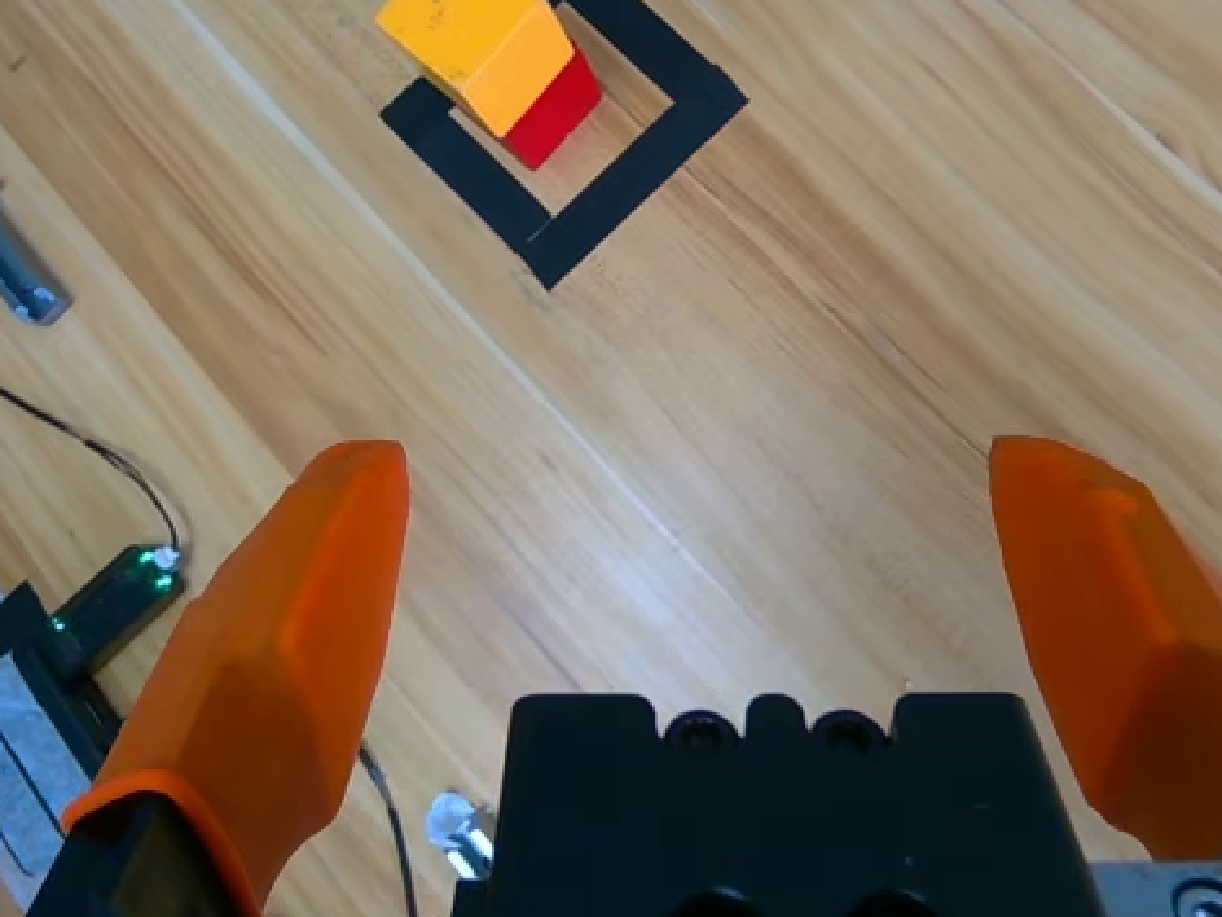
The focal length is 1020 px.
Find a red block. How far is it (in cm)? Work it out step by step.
Location: (570, 97)
Edge pixels: (520, 159), (591, 70)
Span in pixels = √((591 − 520)² + (159 − 70)²) = 114 px
Actual span ≈ 4.1 cm
Distance from the camera = focal length × actual span ÷ span in pixels = 1020 × 4.1 ÷ 114 = 36.7 cm
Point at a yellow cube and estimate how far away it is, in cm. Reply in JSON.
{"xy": [467, 14], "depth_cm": 31.0}
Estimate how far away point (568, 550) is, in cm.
36.6
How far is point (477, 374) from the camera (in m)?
0.379
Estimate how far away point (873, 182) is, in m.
0.365
